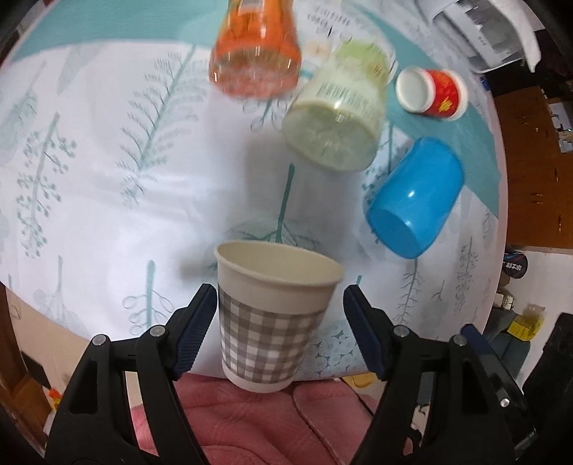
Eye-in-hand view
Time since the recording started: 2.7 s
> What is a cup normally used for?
A cup is normally used for holding drinks.
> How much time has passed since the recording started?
2.7 seconds have passed since the recording started.
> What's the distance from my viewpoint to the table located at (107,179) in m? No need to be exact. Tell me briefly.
Somewhere near 0.13 m.
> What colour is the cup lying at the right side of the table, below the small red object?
Blue
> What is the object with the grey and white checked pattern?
A checked cup
